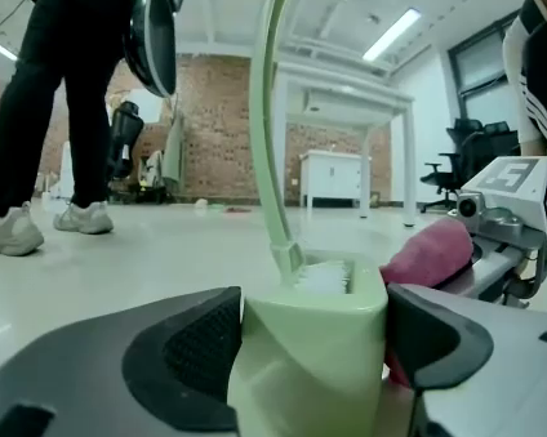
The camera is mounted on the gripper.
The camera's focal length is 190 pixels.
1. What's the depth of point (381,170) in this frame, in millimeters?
3142mm
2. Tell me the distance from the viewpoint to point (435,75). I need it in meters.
1.85m
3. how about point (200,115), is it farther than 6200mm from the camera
no
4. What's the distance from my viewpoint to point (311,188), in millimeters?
2596mm
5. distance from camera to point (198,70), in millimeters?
2608mm
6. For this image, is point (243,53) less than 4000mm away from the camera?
yes
